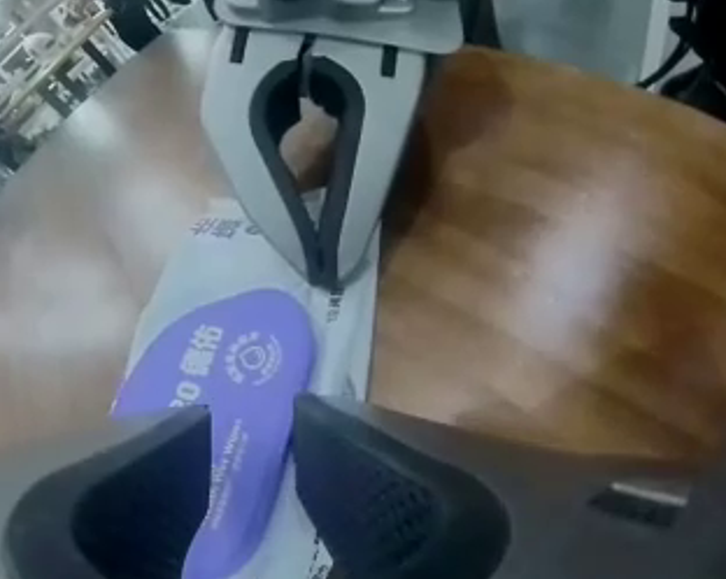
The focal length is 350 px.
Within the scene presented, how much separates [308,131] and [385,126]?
12.1 centimetres

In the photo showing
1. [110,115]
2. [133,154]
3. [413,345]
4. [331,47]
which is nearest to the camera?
[331,47]

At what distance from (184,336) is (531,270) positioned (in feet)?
0.50

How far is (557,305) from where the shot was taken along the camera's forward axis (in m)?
0.15

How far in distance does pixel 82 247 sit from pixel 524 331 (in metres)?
0.33

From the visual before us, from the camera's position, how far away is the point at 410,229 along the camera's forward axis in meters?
0.18

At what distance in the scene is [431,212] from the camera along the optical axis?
0.595 feet

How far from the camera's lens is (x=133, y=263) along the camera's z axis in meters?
0.22

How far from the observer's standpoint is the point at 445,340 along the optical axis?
153 mm

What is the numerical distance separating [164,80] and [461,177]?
0.42m

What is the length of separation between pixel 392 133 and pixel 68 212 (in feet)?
1.17

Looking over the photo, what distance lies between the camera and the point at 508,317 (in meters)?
0.15

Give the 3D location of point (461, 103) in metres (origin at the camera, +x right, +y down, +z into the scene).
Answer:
(0.068, -0.114, 0.211)

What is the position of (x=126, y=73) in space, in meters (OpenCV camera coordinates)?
(-0.394, -0.380, 0.444)

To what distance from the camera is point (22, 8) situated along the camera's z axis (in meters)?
1.87

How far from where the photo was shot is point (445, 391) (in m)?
0.14

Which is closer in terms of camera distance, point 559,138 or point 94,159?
point 559,138

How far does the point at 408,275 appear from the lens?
6.65 inches

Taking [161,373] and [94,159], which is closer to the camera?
[161,373]

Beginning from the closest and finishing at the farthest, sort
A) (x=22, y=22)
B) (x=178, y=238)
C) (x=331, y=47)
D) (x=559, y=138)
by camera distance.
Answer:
(x=331, y=47), (x=559, y=138), (x=178, y=238), (x=22, y=22)

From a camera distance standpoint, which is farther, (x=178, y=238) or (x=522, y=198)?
(x=178, y=238)

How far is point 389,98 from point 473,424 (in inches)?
5.10

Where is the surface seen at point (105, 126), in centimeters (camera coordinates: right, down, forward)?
(-34.1, -22.1, 35.7)
